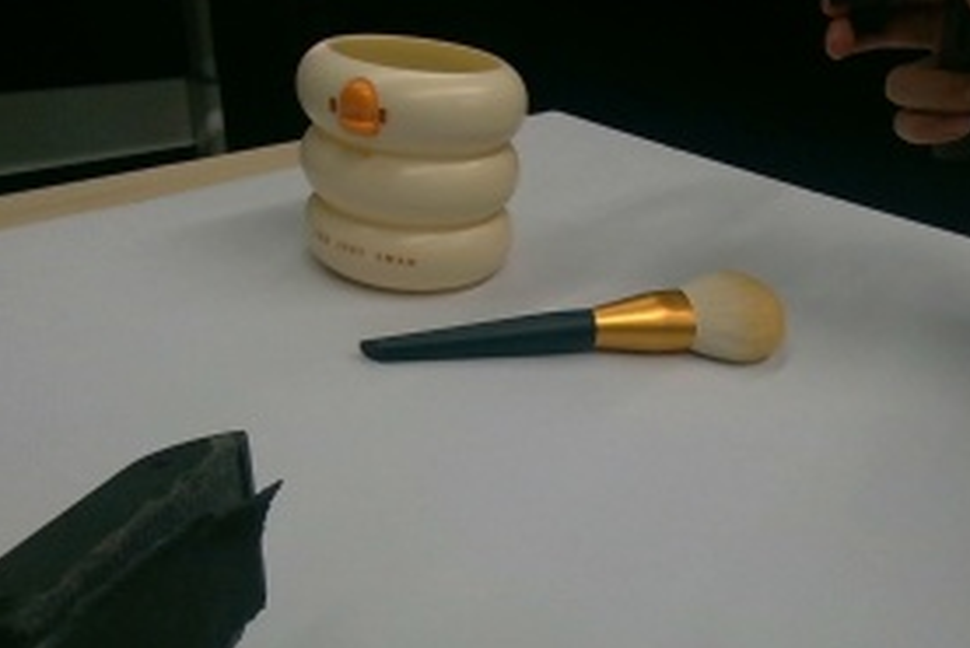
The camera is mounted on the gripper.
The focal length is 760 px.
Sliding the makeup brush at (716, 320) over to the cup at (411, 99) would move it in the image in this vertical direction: up.
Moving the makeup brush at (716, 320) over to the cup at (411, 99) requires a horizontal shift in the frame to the left.
